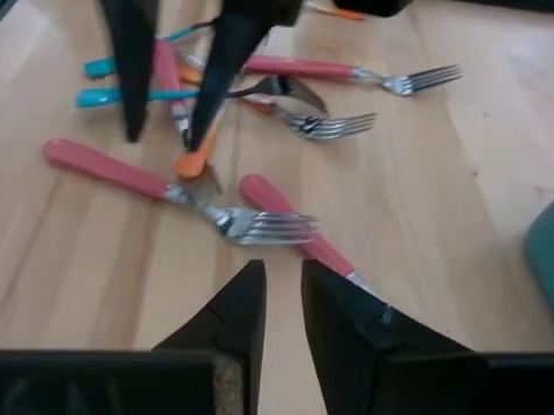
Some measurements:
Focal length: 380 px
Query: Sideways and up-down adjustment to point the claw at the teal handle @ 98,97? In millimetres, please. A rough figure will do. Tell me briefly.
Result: 118 mm left and 36 mm up, roughly.
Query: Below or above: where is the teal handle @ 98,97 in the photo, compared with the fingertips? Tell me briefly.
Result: In the photo, the teal handle @ 98,97 is above the fingertips.
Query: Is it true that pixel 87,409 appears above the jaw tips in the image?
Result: No.
